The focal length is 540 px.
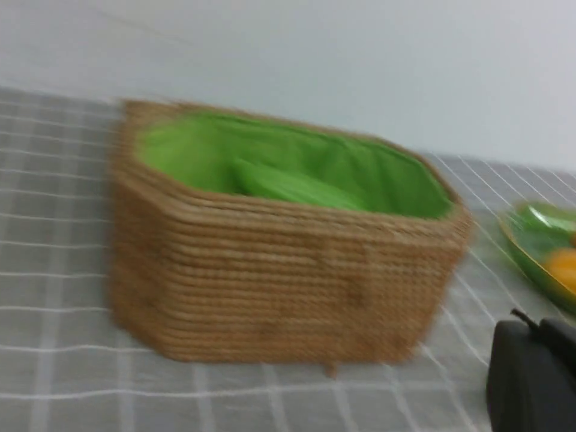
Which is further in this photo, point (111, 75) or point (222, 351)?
point (111, 75)

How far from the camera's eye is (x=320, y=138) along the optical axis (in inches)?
19.06

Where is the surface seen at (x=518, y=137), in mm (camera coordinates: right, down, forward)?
(399, -137, 921)

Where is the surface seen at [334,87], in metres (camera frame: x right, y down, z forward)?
(0.068, -0.187, 0.791)

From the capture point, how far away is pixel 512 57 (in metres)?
0.835

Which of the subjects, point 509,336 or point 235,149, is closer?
point 509,336

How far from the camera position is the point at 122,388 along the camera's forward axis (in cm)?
34.5

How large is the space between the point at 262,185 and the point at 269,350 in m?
0.139

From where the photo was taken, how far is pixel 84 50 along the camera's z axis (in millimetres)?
686

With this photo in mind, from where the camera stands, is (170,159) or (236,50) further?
(236,50)

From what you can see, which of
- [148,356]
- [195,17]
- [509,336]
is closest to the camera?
[509,336]

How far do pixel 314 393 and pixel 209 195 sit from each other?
162mm

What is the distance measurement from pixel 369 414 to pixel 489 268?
0.304 metres

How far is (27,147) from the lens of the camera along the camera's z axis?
0.574 meters

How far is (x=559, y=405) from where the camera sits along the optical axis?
3.06 inches

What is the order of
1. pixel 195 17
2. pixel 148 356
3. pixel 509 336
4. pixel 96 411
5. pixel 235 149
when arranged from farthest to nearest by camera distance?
1. pixel 195 17
2. pixel 235 149
3. pixel 148 356
4. pixel 96 411
5. pixel 509 336

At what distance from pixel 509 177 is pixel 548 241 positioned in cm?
21.9

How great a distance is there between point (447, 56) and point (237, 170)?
47.9cm

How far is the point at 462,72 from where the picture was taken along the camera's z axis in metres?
0.828

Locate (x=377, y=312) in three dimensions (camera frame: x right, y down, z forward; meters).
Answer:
(0.065, 0.071, 0.392)

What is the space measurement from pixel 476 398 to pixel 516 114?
2.017 ft

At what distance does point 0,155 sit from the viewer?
54.6 cm

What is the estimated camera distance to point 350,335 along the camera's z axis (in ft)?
1.309
